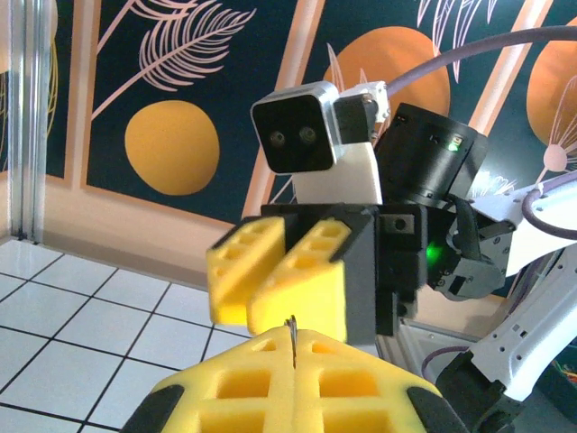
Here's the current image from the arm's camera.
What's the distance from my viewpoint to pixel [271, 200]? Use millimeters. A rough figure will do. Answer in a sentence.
The distance from the camera to pixel [271, 200] is 700 millimeters.
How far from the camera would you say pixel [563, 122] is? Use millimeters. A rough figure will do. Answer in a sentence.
The photo places pixel [563, 122] at a depth of 634 millimeters.
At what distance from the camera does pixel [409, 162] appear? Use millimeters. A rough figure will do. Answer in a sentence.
In camera coordinates, pixel [409, 162] has a depth of 242 millimeters.
